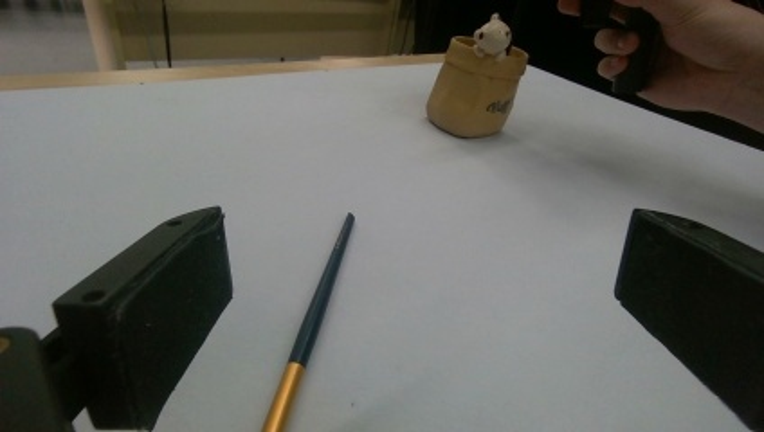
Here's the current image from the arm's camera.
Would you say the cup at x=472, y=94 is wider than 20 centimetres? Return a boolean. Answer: false
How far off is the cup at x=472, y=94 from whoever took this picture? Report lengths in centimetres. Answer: 34.8
